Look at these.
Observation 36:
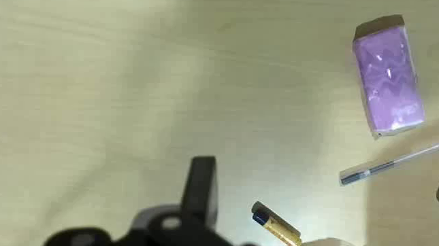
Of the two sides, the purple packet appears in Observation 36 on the right.
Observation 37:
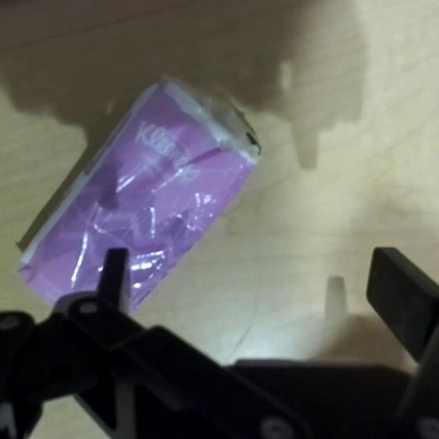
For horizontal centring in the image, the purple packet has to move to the right.
